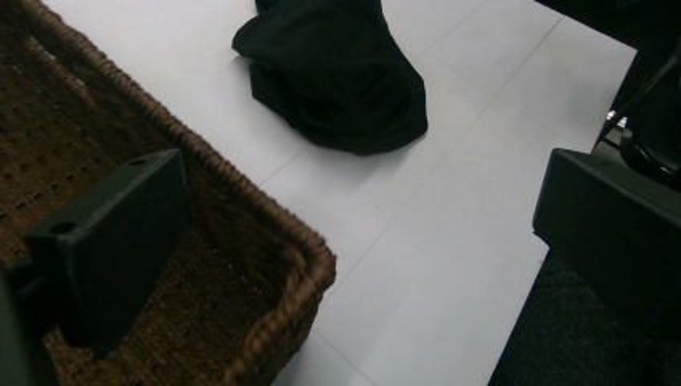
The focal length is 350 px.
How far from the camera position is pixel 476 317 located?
9.25 inches

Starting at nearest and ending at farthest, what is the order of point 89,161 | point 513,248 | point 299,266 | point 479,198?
point 299,266 → point 89,161 → point 513,248 → point 479,198

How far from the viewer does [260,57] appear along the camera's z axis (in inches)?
10.86

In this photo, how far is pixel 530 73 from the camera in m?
0.408

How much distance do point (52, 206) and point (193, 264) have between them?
9.9cm

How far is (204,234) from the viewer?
0.210 meters

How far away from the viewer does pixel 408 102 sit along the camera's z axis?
0.905 ft

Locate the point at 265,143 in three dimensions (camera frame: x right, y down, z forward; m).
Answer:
(-0.061, -0.040, 0.283)

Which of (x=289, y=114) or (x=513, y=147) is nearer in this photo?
(x=289, y=114)

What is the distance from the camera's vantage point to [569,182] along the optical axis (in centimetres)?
8.0

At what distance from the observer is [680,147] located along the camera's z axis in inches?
30.19

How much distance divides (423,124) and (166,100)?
22.2cm

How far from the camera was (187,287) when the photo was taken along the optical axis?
0.208m

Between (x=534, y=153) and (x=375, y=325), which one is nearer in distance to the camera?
(x=375, y=325)

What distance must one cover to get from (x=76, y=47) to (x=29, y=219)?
0.134m

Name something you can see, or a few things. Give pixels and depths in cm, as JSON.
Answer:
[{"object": "cloth", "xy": [338, 76], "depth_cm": 24.9}]

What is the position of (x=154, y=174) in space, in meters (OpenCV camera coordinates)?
(-0.038, -0.004, 0.071)

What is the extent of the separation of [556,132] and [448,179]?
153 mm
